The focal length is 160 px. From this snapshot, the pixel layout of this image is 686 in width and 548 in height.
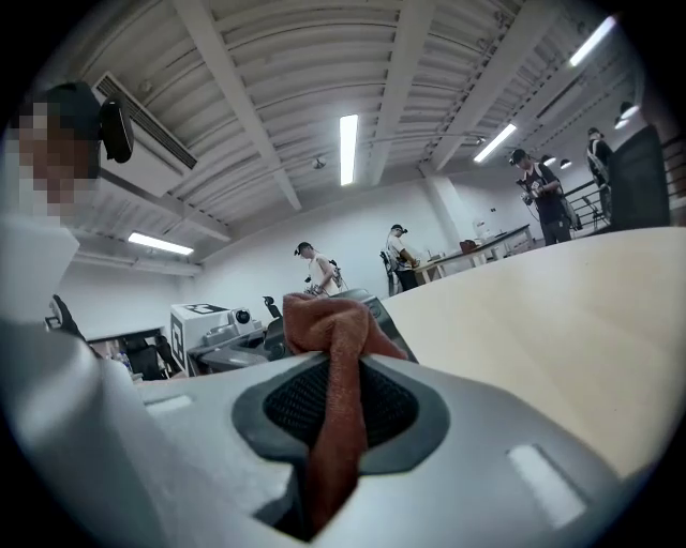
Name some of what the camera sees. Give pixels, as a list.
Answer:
- rust-brown cloth (334, 318)

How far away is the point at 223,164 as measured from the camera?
5.681 ft

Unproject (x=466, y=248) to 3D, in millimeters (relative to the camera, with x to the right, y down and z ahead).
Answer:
(1412, -295, 1595)

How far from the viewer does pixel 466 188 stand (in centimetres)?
326.8

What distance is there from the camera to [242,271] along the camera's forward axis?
10.733 feet

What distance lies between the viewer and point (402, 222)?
329.9 centimetres

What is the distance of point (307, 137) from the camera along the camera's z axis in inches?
74.91

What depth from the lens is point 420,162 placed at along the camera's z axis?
3196 millimetres

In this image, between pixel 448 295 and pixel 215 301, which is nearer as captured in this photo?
pixel 448 295

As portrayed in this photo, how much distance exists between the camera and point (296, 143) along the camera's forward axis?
1946 mm

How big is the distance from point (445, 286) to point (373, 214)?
10.139ft

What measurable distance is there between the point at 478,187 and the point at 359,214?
11.169 feet

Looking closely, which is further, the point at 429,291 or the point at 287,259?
the point at 287,259

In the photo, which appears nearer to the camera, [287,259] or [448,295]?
[448,295]

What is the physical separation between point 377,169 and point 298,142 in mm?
1592

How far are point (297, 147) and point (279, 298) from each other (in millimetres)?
2781

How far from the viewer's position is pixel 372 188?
333.8 cm

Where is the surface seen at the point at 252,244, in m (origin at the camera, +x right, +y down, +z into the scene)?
(-2.046, -0.666, 3.295)
